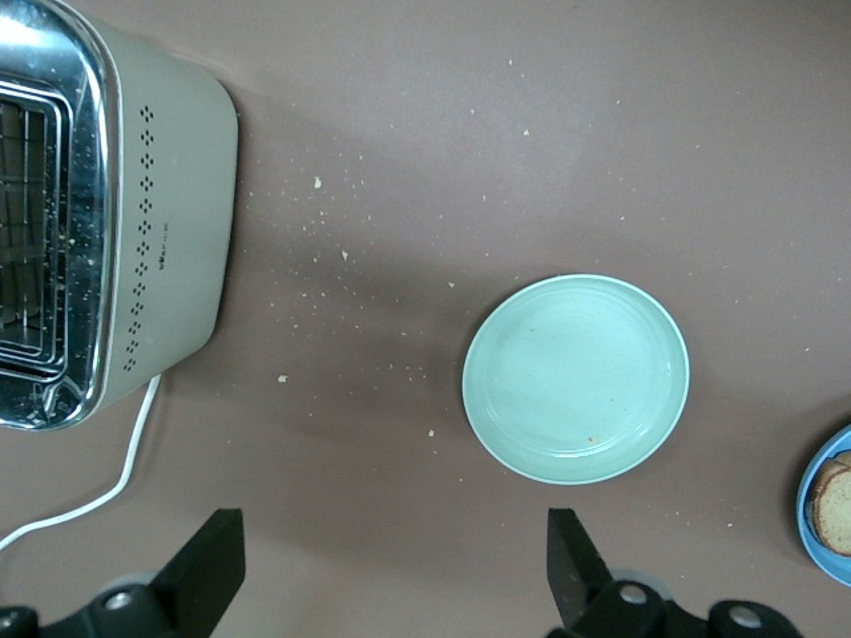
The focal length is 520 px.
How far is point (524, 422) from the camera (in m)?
0.483
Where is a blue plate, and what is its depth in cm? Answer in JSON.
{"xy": [577, 364], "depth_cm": 46.8}
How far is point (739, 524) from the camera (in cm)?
50.7
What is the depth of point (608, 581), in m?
0.114
